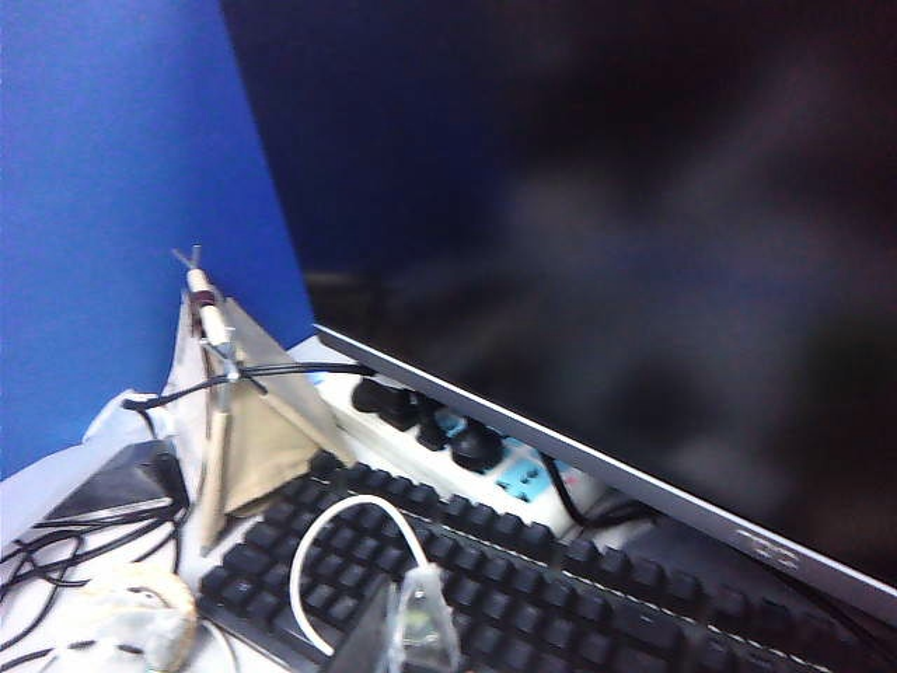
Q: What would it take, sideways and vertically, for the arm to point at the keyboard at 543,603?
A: Relative to where the gripper currently aims, the keyboard at 543,603 lies 52 mm to the right and 223 mm down.
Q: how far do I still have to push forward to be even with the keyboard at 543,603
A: The axial distance from the jaws to the keyboard at 543,603 is 158 mm.
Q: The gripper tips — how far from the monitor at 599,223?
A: From the end effector fingertips to the monitor at 599,223 it is 164 mm.
